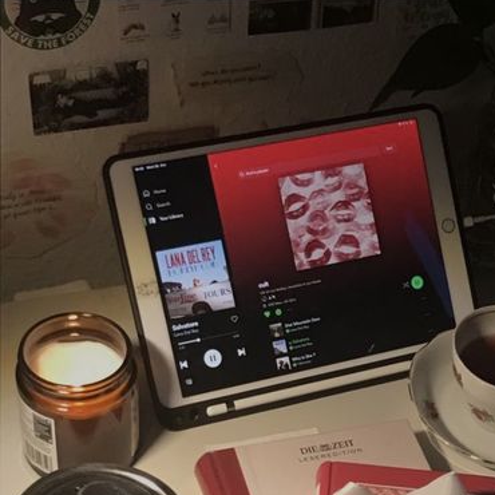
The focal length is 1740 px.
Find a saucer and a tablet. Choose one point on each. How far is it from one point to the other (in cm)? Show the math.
Saucer: at (486, 443), depth ≈ 118.9 cm
Tablet: at (286, 260), depth ≈ 120.2 cm
Difference in the image plane ≈ 18.6 cm
Depth difference = 120.2 - 118.9 = 1.3 cm
Total distance = sqrt(difference in the image plane^2 + depth difference^2) = sqrt(18.6^2 + 1.3^2) = 18.6 cm
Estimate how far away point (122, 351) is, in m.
1.135
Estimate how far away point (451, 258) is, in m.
1.242
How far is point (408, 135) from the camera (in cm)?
122.0
